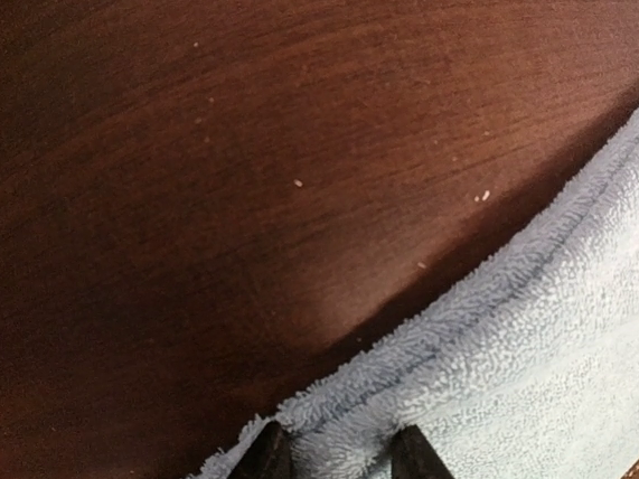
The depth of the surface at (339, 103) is 0.091 m.
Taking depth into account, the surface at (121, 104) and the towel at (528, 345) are 0.130 m apart.
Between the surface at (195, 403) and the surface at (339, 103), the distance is 0.087 m.
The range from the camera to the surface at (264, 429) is 0.085 m.
